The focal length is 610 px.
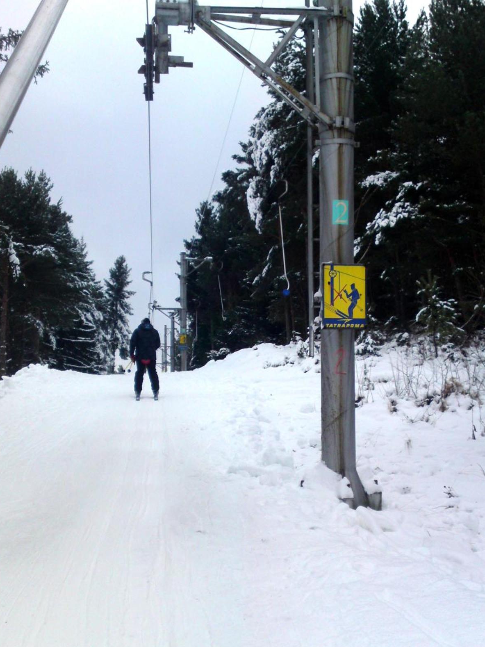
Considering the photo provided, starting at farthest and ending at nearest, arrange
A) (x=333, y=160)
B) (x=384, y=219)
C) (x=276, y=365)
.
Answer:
(x=276, y=365)
(x=384, y=219)
(x=333, y=160)

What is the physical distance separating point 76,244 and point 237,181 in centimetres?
1718

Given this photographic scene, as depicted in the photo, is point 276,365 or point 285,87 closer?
point 285,87

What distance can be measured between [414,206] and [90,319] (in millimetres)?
39219

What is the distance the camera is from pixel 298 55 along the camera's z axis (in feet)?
73.5

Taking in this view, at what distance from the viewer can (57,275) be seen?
1303 inches

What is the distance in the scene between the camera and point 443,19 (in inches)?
666

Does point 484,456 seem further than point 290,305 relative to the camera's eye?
No

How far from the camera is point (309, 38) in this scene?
7.01 metres

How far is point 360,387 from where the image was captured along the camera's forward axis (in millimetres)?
10937

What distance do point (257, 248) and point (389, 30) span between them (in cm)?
1399

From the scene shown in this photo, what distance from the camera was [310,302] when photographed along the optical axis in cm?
1661

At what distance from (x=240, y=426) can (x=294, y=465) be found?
2.48 m

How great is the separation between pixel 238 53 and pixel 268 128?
17.7 m

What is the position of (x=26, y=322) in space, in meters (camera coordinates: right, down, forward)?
(-11.62, -0.06, 33.05)

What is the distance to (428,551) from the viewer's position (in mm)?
4690

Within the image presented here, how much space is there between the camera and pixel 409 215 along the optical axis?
1561 cm

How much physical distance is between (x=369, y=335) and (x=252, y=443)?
9794 mm

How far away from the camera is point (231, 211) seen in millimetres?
41137

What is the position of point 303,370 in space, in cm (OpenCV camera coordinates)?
(160, 121, 1572)

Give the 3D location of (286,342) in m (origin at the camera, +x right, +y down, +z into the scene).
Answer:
(2.33, 1.05, 32.23)

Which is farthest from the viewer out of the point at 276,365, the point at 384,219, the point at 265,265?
the point at 265,265

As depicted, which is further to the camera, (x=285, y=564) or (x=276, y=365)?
(x=276, y=365)
